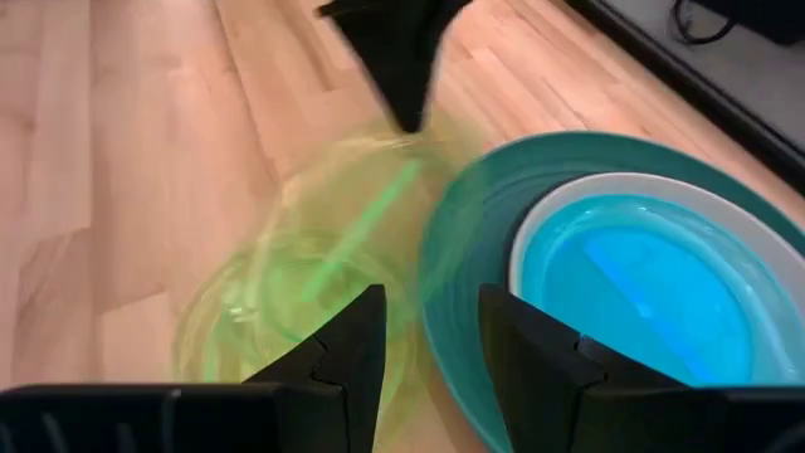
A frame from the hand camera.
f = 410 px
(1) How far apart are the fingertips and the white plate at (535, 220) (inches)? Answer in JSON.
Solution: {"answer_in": 7.1}
